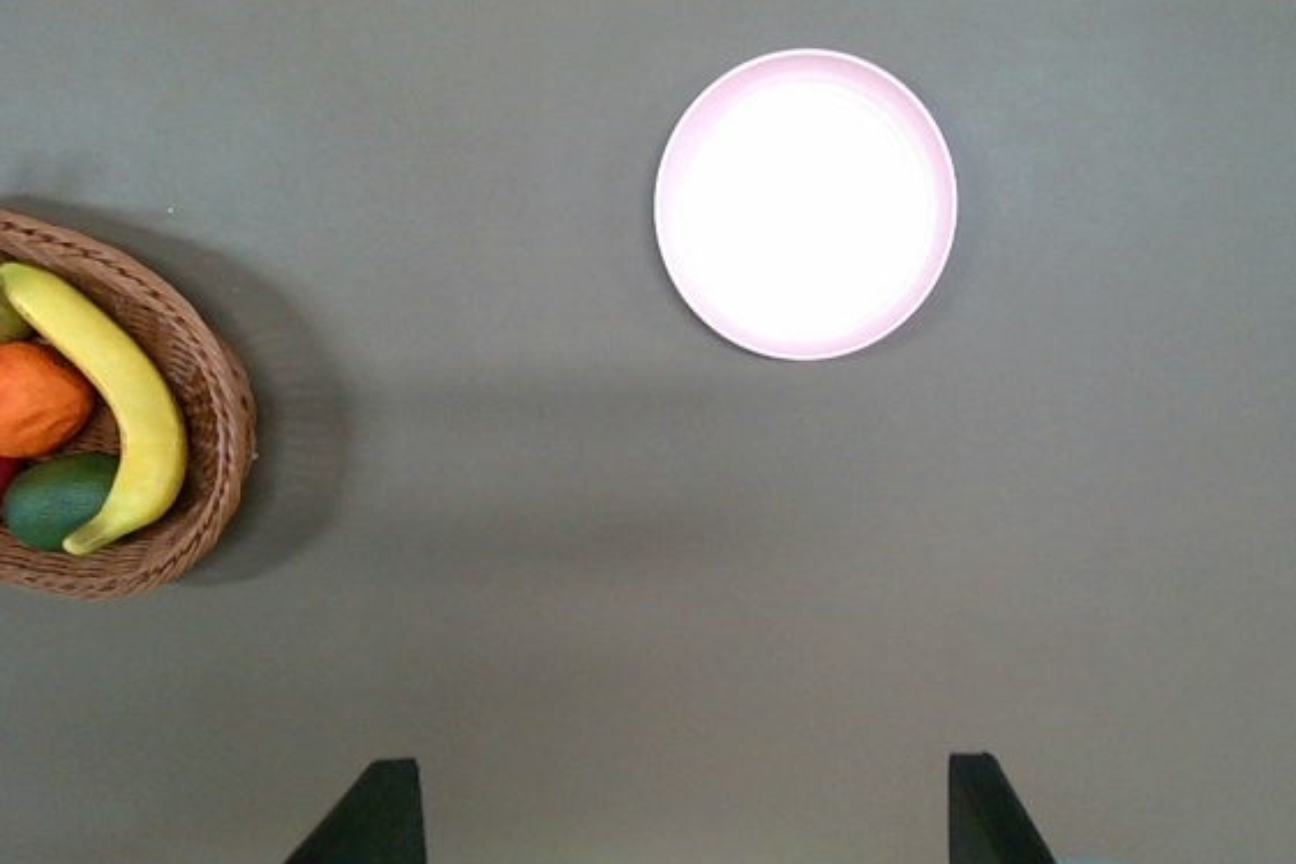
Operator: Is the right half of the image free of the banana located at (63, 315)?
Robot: yes
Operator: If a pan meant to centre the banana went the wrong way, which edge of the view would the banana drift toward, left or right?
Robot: left
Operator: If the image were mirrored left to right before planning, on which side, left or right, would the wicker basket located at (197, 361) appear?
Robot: right
